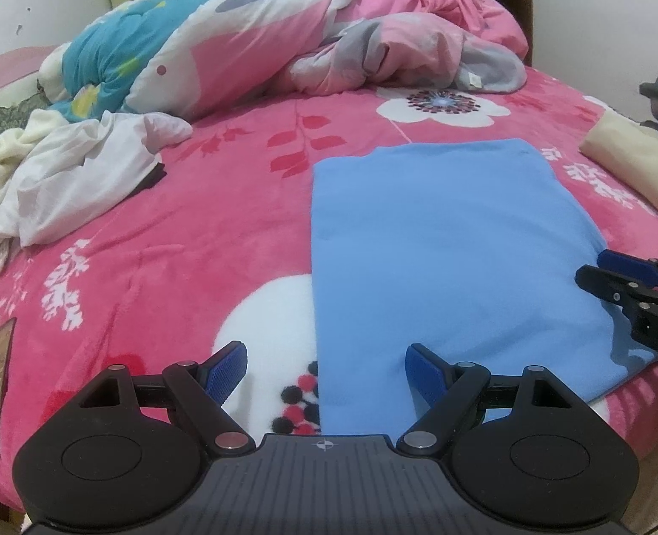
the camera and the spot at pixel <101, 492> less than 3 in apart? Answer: Yes
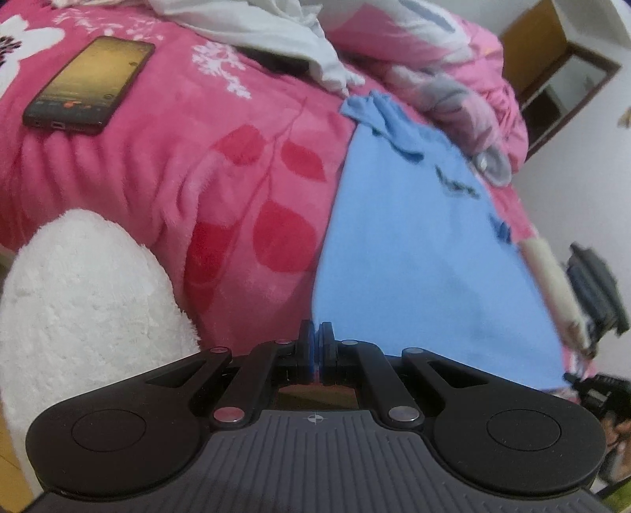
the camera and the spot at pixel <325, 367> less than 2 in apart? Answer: No
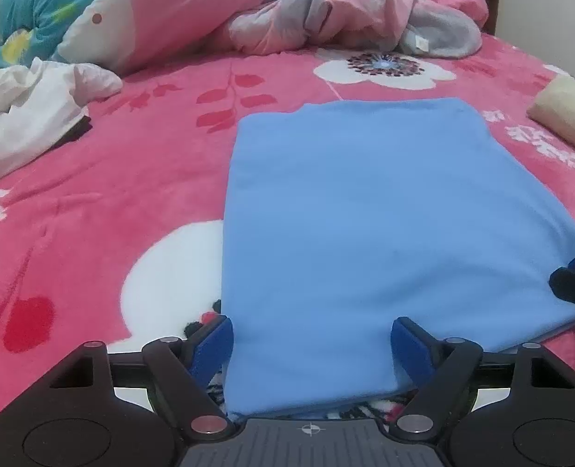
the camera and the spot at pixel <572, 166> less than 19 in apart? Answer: Yes
